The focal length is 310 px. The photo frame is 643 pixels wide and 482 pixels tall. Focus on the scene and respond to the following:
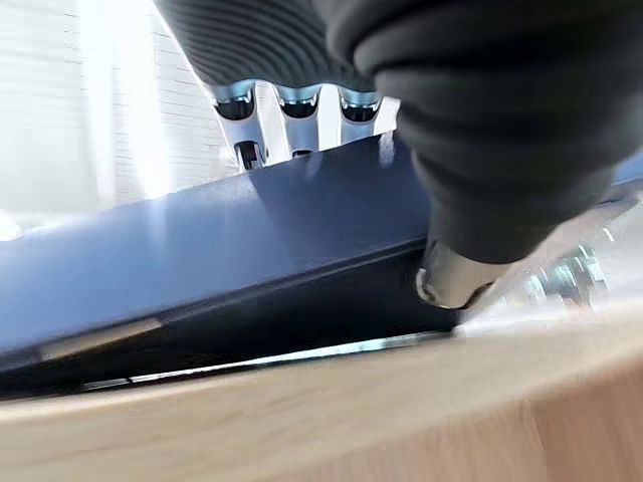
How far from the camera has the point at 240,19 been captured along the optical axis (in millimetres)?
62

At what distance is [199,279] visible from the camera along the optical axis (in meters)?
0.095

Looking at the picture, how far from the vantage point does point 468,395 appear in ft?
0.429

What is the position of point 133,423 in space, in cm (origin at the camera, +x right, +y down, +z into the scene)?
(-5.5, 4.6, 8.8)

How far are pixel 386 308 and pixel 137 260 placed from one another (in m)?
0.092

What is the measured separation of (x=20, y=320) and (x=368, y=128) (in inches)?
5.58

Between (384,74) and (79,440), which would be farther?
(79,440)

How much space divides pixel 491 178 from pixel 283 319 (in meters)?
0.083

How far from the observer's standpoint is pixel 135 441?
0.286 ft

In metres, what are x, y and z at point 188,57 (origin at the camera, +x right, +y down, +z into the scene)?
(-0.036, -0.051, 0.080)

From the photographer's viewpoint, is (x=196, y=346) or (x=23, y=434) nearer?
(x=23, y=434)

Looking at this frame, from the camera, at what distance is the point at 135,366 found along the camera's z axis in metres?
0.114

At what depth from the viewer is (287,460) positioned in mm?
100

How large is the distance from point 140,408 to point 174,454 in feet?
0.054

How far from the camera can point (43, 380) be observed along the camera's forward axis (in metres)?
0.108

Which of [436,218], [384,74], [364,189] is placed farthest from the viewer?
[364,189]

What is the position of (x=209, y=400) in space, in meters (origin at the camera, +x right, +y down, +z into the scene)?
(-0.036, 0.043, 0.096)

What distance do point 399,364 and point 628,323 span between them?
15.0 cm

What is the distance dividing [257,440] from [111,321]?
0.056m

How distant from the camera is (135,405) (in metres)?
0.089

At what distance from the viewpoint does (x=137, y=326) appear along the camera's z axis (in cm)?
9.4

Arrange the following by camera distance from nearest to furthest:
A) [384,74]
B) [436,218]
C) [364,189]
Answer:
[384,74], [436,218], [364,189]

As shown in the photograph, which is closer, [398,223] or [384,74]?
[384,74]
